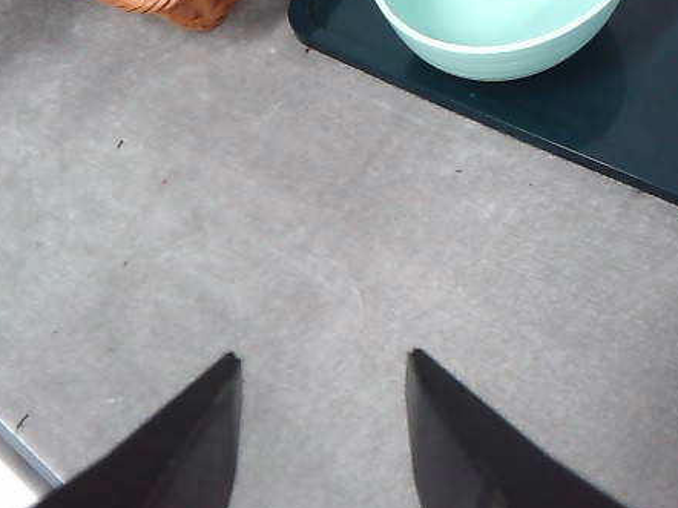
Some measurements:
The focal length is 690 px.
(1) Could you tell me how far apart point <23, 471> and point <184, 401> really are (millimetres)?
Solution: Around 286 millimetres, point to point.
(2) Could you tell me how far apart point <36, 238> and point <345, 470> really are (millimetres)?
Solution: Around 222 millimetres, point to point.
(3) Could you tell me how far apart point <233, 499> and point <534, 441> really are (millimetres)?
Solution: Around 131 millimetres, point to point.
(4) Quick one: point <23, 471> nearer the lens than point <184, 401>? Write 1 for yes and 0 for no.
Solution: 0
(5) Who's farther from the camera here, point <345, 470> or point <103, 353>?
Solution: Point <103, 353> is the farther one.
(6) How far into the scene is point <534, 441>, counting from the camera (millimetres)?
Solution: Somewhere near 287 millimetres.
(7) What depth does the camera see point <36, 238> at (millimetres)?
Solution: The camera is 392 millimetres from point <36, 238>.
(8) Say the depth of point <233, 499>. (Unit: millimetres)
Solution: The depth is 311 millimetres.
